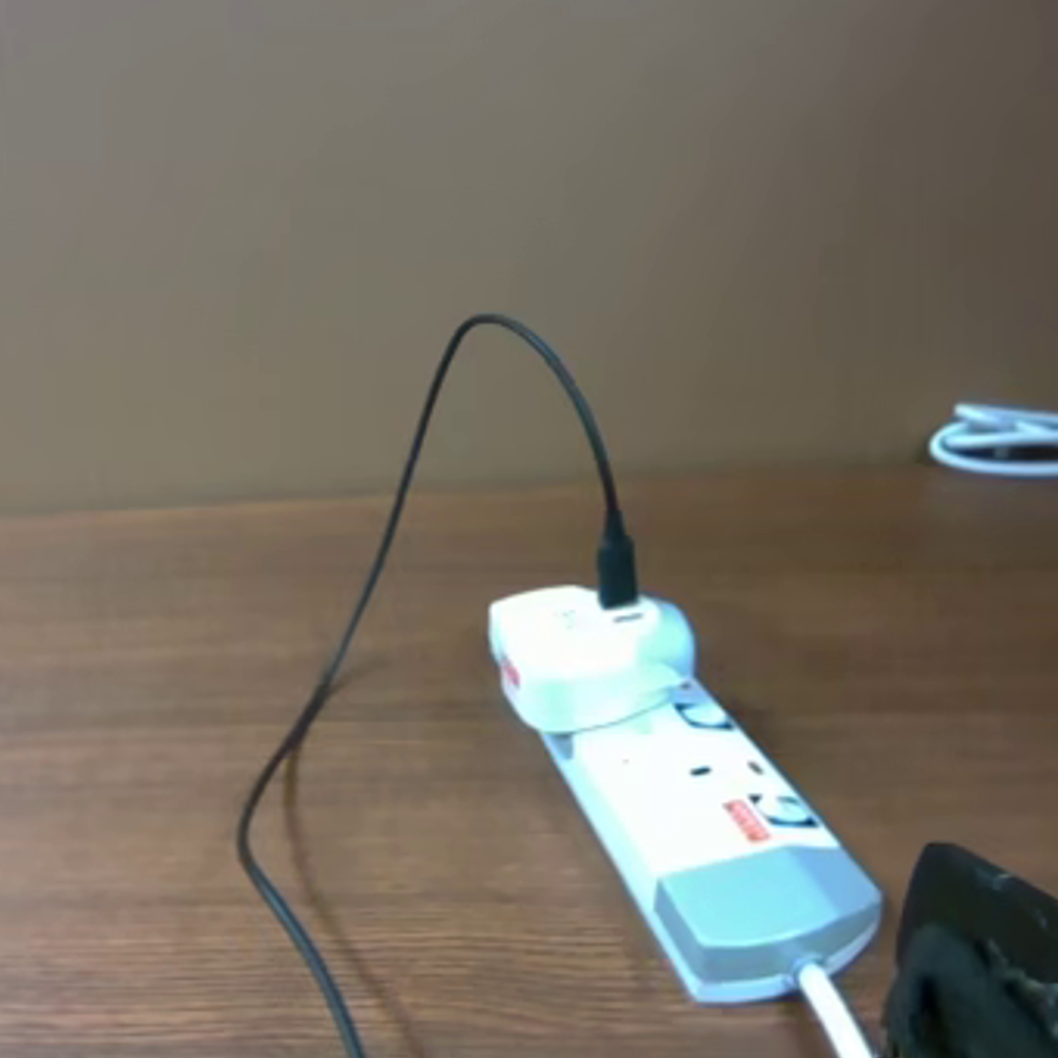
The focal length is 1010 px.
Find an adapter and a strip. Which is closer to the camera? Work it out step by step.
Adapter: at (589, 655), depth ≈ 36.0 cm
Strip: at (714, 835), depth ≈ 31.7 cm
Comparison: 31.7 < 36.0
Closer: strip
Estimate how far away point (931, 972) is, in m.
0.089
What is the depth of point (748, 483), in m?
0.617
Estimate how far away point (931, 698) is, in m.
0.413
